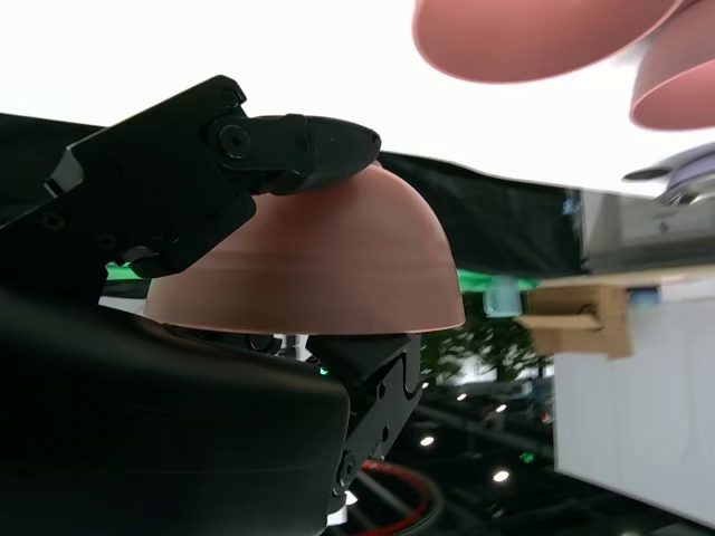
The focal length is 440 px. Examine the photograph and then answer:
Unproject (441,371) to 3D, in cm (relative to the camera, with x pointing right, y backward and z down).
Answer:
(67.5, -366.1, 83.8)

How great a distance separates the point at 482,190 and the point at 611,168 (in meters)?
0.329

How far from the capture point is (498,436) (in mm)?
4959

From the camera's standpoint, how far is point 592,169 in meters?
0.627

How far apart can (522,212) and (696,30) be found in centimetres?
73.7

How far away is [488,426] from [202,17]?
550.2cm

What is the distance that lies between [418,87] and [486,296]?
0.711 meters

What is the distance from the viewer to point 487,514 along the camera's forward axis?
387.8 centimetres

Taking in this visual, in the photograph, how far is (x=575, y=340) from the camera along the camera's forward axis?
1.928 metres

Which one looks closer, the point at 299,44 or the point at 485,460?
the point at 299,44

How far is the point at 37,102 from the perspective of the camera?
0.392 m

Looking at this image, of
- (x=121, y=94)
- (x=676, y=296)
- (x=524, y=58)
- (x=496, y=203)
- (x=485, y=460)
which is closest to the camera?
(x=524, y=58)

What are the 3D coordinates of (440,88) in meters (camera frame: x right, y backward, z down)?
(0.073, -0.402, -0.166)

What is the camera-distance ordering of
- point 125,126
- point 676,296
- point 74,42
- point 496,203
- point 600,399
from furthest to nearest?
1. point 600,399
2. point 676,296
3. point 496,203
4. point 74,42
5. point 125,126

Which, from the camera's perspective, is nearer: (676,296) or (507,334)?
(676,296)

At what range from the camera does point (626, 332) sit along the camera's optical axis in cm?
182.9

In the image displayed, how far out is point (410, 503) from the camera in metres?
4.305

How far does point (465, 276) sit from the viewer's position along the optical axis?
972 millimetres

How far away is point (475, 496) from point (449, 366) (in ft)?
5.019

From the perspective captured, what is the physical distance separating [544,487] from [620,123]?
4.668 meters

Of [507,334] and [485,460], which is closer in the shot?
[507,334]

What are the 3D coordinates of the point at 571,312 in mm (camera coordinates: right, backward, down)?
(872, -1813, 173)

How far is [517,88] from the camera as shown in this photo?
0.403m
